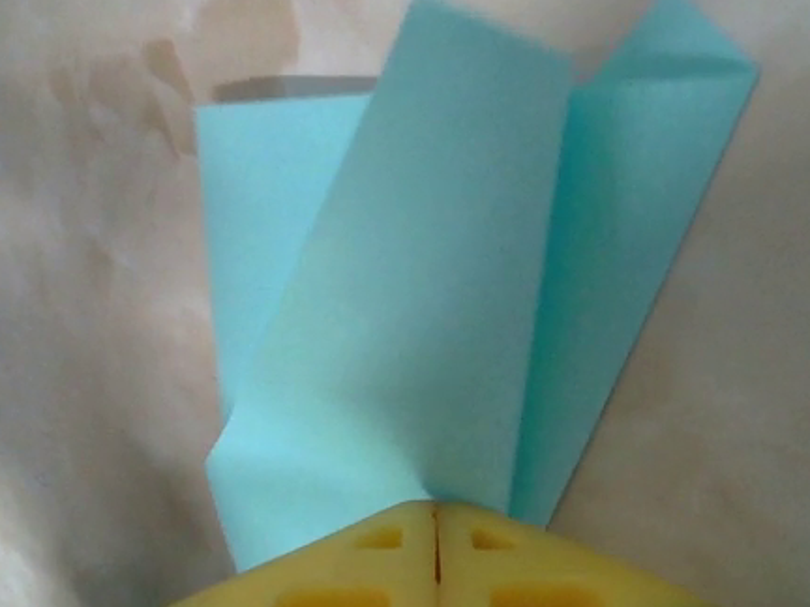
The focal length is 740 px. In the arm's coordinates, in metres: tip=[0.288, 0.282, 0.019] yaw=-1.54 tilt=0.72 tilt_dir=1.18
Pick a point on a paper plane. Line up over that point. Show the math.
Paper plane: pixel (430, 332)
Going straight down, the gripper lands at: (480, 509)
Offset right in the picture ≈ -0.001 m
Offset up in the picture ≈ 0.027 m
Picture right, in the arm's axes = (cos(yaw), sin(yaw)) = (cos(-1.54), sin(-1.54)) = (0.031, -1.000)
Picture up, in the arm's axes = (-sin(yaw), cos(yaw)) = (1.000, 0.031)
Move = offset right · picture right + offset up · picture up = -0.001 · (0.031, -1.000) + 0.027 · (1.000, 0.031) = (0.027, 0.002) m
Target = tip + move = (0.288, 0.282) + (0.027, 0.002) = (0.315, 0.284) m
Length of the move = √(0.027² + 0.002²) = 0.027 m
Lined up to begin with (within 0.02 m)? 0.027 ≥ 0.02, so no
